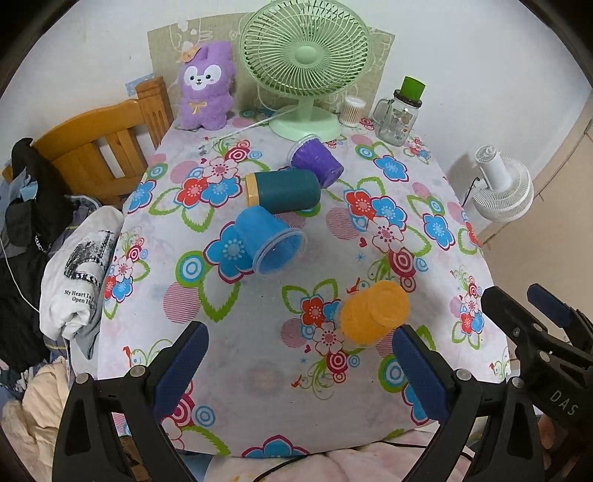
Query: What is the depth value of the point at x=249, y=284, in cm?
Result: 30.2 cm.
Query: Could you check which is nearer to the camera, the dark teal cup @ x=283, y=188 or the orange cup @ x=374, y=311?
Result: Closer: the orange cup
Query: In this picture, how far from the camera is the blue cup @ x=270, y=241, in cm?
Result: The camera is 25.0 cm from the blue cup @ x=270, y=241.
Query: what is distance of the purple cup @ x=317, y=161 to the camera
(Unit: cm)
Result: 35.3 cm from the camera.
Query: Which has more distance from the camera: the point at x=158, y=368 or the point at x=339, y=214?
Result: The point at x=339, y=214 is farther.
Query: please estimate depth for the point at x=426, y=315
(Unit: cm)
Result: Its depth is about 30.4 cm.
